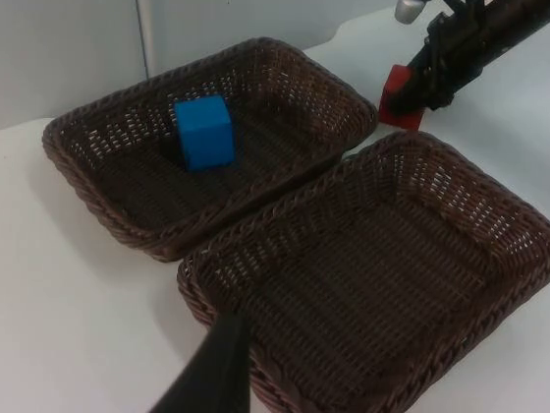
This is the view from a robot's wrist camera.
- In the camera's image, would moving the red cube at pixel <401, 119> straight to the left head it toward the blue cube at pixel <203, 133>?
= yes
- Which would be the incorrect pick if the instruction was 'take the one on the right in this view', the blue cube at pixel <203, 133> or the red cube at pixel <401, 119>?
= the blue cube
